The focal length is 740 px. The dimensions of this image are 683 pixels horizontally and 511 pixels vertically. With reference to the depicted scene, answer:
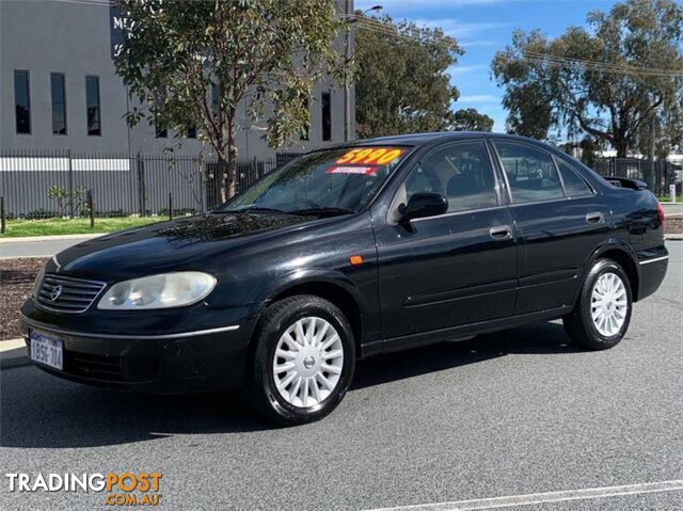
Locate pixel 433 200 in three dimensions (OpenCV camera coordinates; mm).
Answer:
(599, -360, 4820)

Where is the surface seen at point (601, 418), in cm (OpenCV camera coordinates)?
(158, 99, 452)

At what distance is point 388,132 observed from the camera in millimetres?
48562

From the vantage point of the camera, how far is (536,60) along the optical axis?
146ft

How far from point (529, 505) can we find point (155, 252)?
8.00 ft

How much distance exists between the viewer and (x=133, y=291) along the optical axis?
4.07 m

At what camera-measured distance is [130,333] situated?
3.96 meters

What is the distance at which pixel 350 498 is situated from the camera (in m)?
3.41

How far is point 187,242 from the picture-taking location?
14.6ft

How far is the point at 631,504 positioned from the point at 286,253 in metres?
2.22

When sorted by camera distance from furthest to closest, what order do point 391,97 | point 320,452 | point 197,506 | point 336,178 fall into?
point 391,97
point 336,178
point 320,452
point 197,506

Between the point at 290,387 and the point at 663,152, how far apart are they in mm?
46404

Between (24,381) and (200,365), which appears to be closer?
(200,365)

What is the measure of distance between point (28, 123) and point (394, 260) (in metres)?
26.9

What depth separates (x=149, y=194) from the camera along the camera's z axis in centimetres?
3073

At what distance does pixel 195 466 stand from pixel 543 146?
390 cm

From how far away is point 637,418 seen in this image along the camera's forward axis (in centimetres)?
453

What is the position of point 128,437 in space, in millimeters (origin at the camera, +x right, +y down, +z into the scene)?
(-1219, 1045, 4254)

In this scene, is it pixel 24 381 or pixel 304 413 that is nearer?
pixel 304 413

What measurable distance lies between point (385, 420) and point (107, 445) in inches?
63.6

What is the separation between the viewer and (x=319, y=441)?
4.17m

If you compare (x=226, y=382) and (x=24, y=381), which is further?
(x=24, y=381)

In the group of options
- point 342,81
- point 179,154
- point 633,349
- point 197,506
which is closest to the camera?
point 197,506
